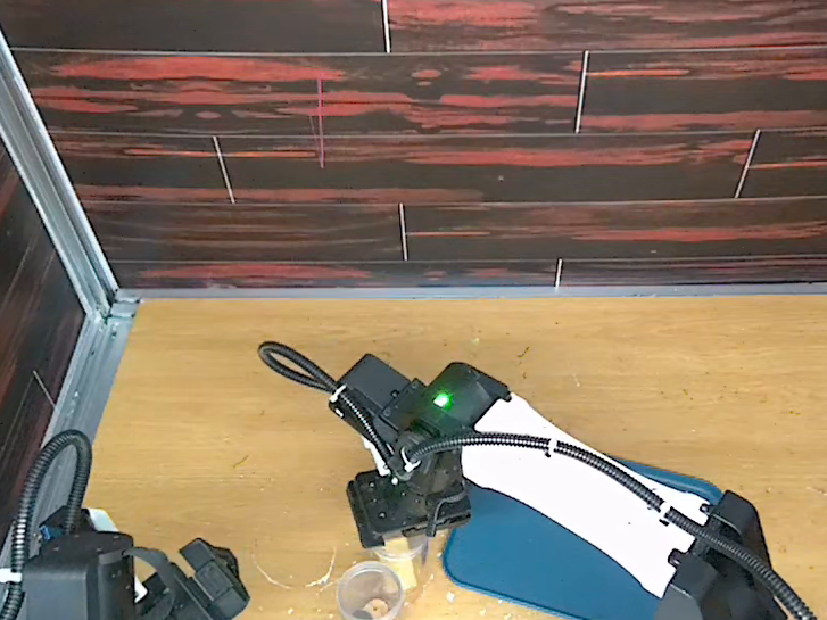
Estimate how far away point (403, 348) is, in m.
1.170
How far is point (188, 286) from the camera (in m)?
1.264
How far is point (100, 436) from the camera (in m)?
1.079
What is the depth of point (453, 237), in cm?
116.2
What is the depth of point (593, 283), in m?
1.238
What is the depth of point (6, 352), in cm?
101.8
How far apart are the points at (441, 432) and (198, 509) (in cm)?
49.8
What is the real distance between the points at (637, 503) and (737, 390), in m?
0.584
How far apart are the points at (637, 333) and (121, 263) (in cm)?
75.6
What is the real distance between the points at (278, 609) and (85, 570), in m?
0.445
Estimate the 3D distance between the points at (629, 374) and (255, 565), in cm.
55.3
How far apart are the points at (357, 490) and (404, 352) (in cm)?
40.3
